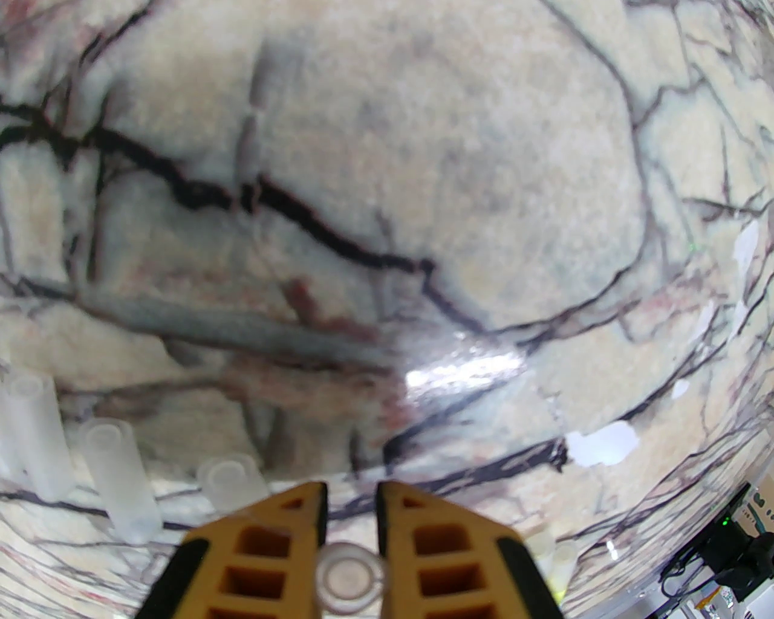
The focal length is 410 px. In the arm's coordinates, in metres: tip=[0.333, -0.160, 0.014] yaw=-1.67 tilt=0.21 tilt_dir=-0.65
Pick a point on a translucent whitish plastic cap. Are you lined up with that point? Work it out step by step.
Translucent whitish plastic cap: pixel (351, 576)
Where the gripper would land: (327, 467)
Offset right in the picture: about 0.000 m
Offset up in the picture: about 0.011 m (measured parallel to the ground, though from here the point appears below the landing spot)
Picture right, in the arm's axes = (cos(yaw), sin(yaw)) = (cos(-1.67), sin(-1.67)) = (-0.099, -0.995)
Picture up, in the arm's axes = (-sin(yaw), cos(yaw)) = (0.995, -0.099)
Move = offset right * picture right + offset up * picture up = 0.000 * (-0.099, -0.995) + 0.011 * (0.995, -0.099) = (0.011, -0.001) m
New position = tip + move = (0.333, -0.160) + (0.011, -0.001) = (0.344, -0.161) m
Distance to move = sqrt(0.011^2 + (-0.001)^2) = 0.011 m
Lined up (within 0.02 m)? 0.011 < 0.02, so yes
